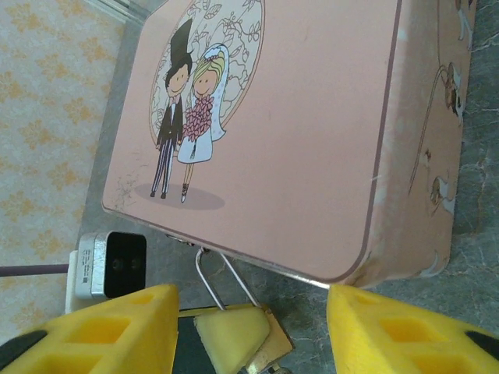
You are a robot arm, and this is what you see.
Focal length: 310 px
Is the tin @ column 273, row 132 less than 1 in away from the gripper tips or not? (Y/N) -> N
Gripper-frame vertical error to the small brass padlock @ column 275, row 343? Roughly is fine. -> down: 3 in
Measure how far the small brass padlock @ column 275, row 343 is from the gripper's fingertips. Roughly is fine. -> 4 in
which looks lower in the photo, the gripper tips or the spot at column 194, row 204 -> the gripper tips
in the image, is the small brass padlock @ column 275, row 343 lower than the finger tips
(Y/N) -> Y
